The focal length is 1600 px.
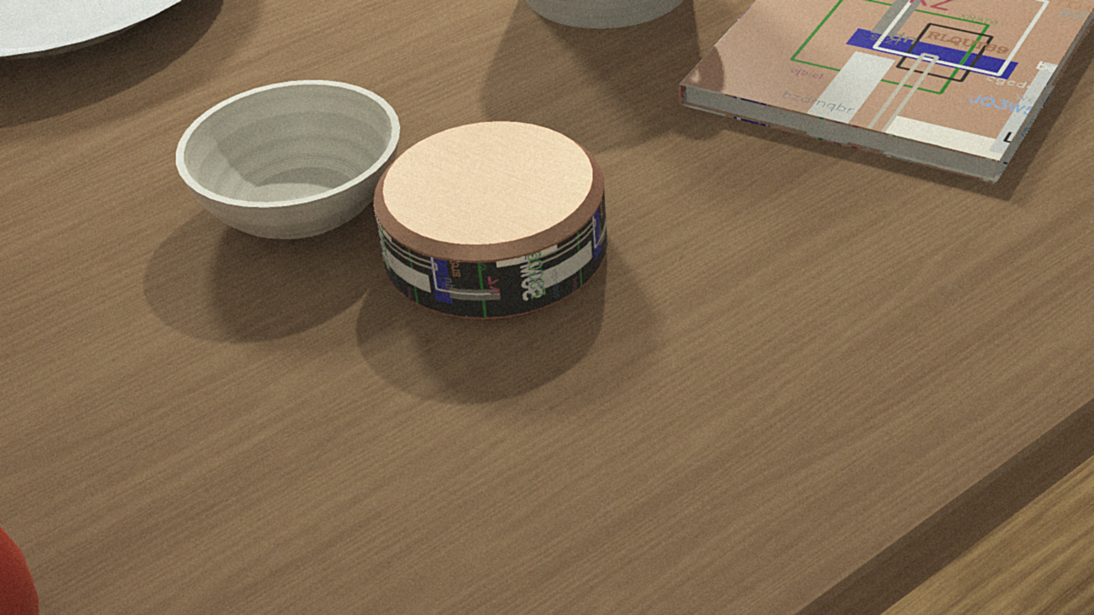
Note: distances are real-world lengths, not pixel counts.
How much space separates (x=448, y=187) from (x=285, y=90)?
0.107m

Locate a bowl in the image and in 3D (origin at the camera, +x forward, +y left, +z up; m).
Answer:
(290, 156), at (0.656, 0.105, 0.062)

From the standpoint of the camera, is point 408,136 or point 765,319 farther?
point 408,136

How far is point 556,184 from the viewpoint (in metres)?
0.581

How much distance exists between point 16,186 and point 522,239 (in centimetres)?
24.0

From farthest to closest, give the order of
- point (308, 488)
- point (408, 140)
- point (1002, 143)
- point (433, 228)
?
point (408, 140) → point (1002, 143) → point (433, 228) → point (308, 488)

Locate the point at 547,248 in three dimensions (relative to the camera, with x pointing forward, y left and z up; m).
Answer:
(0.560, 0.000, 0.021)

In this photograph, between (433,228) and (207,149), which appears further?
(207,149)

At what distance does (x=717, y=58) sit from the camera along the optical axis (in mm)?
684

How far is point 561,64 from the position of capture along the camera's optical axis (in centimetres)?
71.1

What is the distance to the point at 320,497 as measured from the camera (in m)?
0.517

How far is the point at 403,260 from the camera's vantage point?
572 mm

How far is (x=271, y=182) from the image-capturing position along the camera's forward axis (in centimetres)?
64.9

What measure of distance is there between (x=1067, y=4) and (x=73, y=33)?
45.4 centimetres

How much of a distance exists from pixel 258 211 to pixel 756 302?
0.608 feet

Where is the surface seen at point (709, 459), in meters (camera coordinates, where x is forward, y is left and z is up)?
(0.518, -0.053, -0.049)

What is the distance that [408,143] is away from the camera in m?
0.671

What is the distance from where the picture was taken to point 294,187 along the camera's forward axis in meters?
0.645
